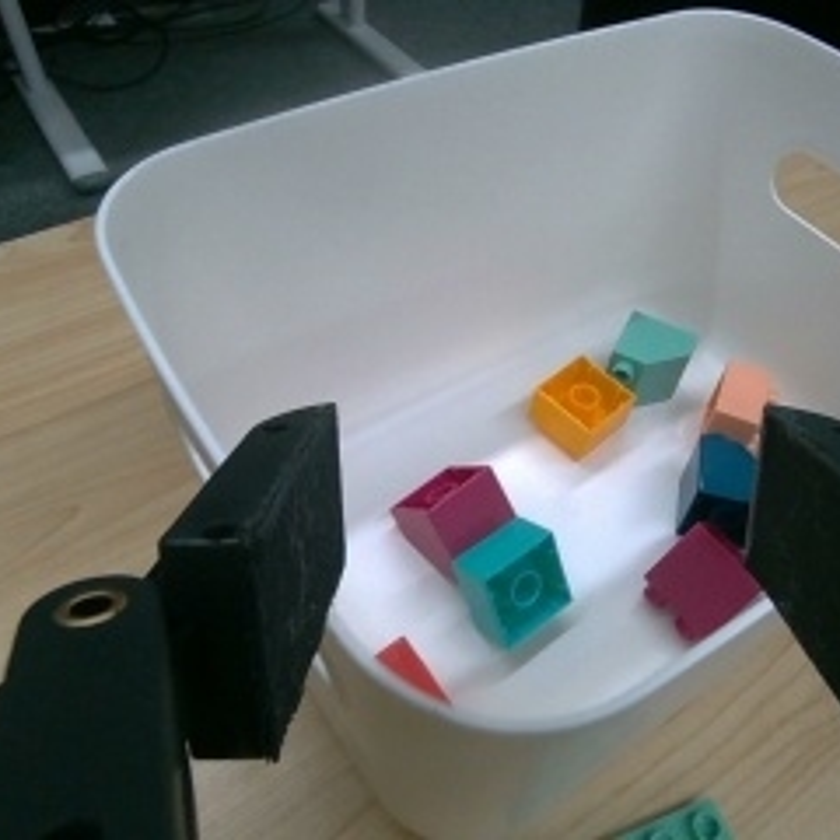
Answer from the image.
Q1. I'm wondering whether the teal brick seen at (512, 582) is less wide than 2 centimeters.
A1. no

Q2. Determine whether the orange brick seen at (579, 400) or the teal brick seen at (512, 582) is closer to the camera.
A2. the teal brick

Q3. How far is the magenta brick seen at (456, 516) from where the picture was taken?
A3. 27.0 centimeters

